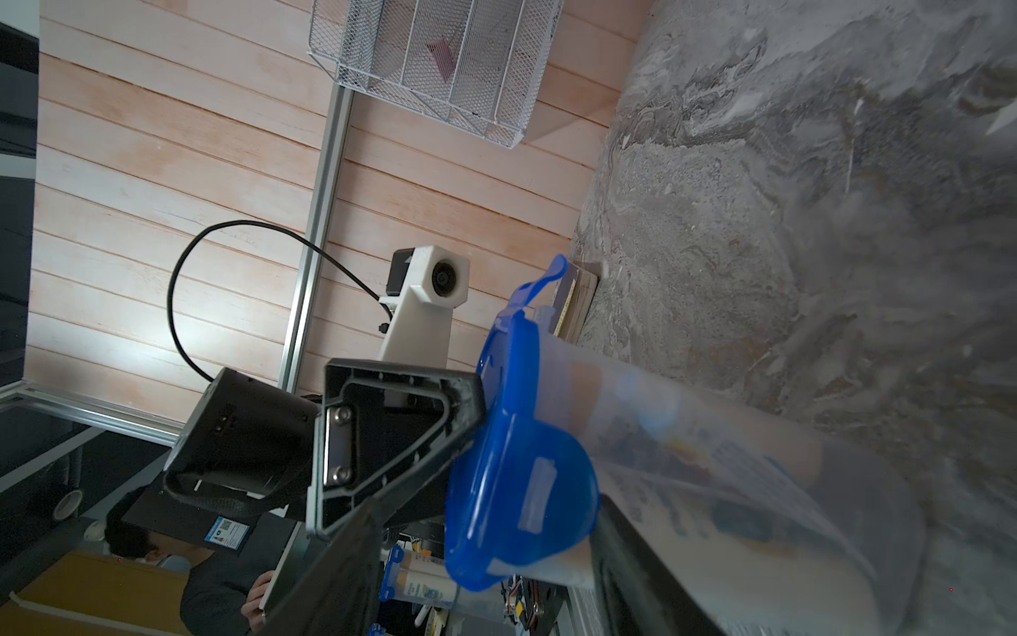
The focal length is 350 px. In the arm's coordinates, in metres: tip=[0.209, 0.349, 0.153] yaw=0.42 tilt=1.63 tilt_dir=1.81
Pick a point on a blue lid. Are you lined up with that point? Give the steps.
Blue lid: at (524, 500)
Spot straight below the gripper: below the image
Gap right in the image ≈ 0.010 m
Gap up in the image ≈ -0.003 m
Image right, in the arm's axes = (cos(yaw), sin(yaw)) = (cos(0.42), sin(0.42)) = (0.913, 0.408)
Image up, in the arm's axes = (-sin(yaw), cos(yaw)) = (-0.408, 0.913)
Move = gap right · image right + gap up · image up = 0.010 · (0.913, 0.408) + (-0.003) · (-0.408, 0.913) = (0.010, 0.001) m
New position = tip + move = (0.209, 0.349) + (0.010, 0.001) = (0.219, 0.350) m
Length of the move = √(0.010² + 0.001²) = 0.010 m
Lined up (within 0.02 m)? 0.010 < 0.02, so yes
